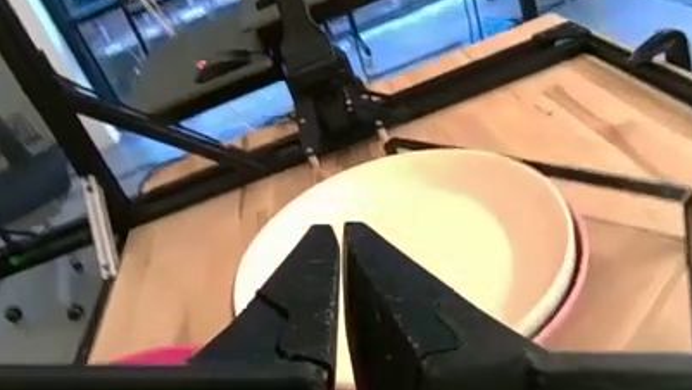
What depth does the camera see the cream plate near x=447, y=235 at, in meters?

About 0.344 meters from the camera.

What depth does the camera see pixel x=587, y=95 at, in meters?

About 0.731 meters from the camera.

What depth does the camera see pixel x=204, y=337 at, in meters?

About 0.588 meters from the camera.

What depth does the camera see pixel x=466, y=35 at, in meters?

About 3.277 meters from the camera.

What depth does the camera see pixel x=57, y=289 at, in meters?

About 2.435 meters from the camera.

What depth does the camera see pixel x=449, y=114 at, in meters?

About 0.810 meters from the camera.

